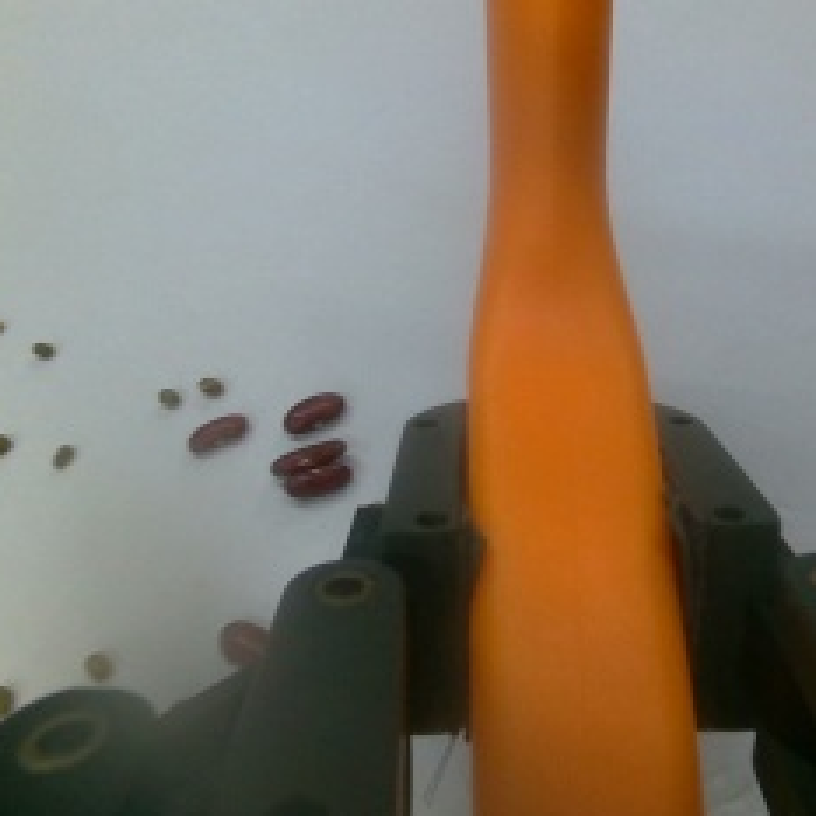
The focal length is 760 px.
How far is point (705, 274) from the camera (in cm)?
19.2
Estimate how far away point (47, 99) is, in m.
0.257
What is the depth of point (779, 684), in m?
0.070
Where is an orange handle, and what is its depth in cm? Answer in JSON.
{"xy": [579, 677], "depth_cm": 7.2}
